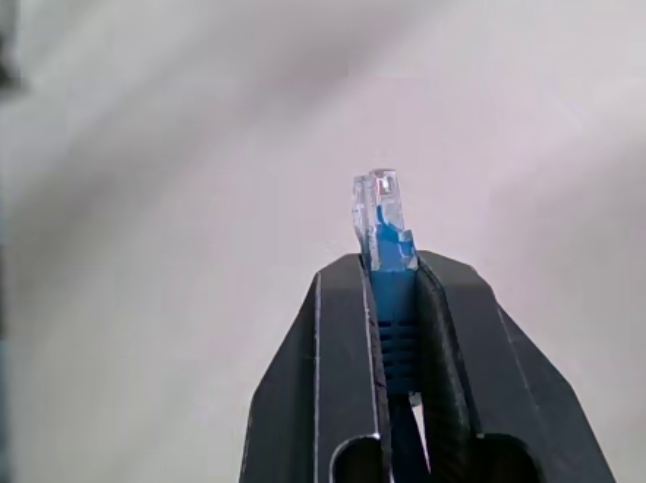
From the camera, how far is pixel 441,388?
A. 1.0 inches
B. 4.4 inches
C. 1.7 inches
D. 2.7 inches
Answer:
D.
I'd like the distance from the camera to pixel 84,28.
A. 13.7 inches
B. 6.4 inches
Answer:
A.
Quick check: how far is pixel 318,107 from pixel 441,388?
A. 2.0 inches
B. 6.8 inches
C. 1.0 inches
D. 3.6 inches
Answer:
B.
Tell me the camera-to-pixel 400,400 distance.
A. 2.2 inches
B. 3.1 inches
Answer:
B.
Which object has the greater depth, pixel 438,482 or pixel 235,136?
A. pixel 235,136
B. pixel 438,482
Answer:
A.
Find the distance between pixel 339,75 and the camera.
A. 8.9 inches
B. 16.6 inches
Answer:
A.
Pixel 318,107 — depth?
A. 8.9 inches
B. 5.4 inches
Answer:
A.
